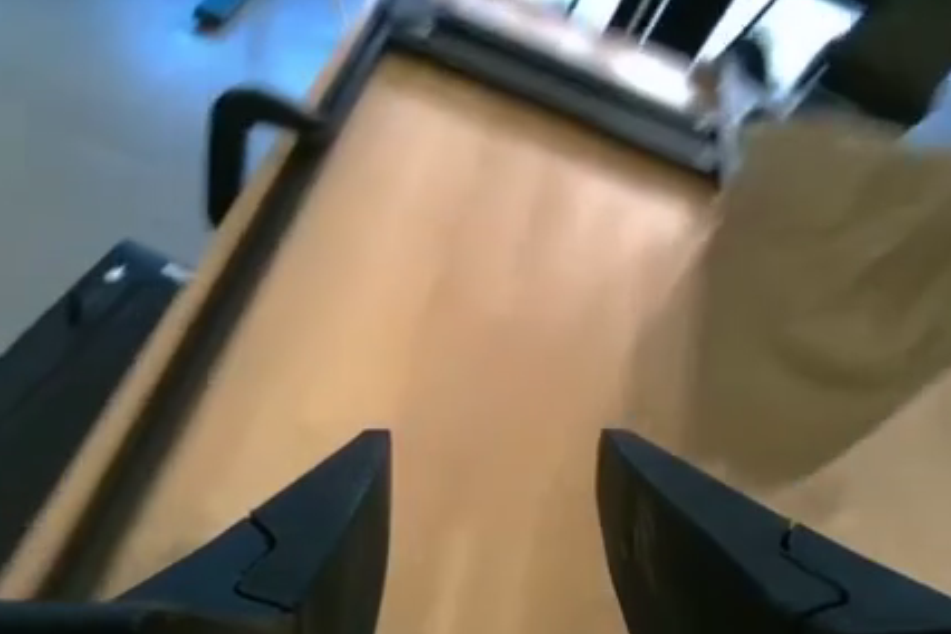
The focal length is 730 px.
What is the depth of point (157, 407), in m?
0.35
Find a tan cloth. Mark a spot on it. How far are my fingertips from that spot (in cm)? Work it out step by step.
Where the fingertips would meet: pixel (495, 455), depth ≈ 11.0 cm
Tan cloth: pixel (851, 286), depth ≈ 37.8 cm
Ahead = object depth − fingertip depth = 37.8 − 11.0 = 26.8 cm
Right of the fingertips ≈ 21.3 cm
Down from the fingertips ≈ -4.1 cm
Straight-line distance = √(ahead² + right² + down²) = √(26.8² + 21.3² + (-4.1)²) = 34.5 cm
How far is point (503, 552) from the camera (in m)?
0.38
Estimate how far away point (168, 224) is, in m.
1.50
